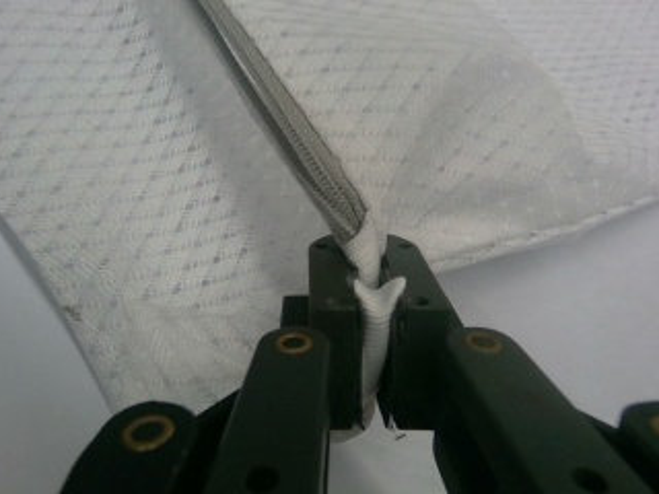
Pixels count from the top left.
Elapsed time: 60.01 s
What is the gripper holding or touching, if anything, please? The white end of a zipper
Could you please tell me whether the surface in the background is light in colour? Yes, it is.
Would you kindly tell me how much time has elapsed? The elapsed time is 60.01 s.
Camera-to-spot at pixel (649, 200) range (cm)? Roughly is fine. 16 cm
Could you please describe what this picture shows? A dark gripper with brass-coloured rings at its joints is closed on the end of a grey zipper on a white mesh fabric item, which lies on a pale surface.
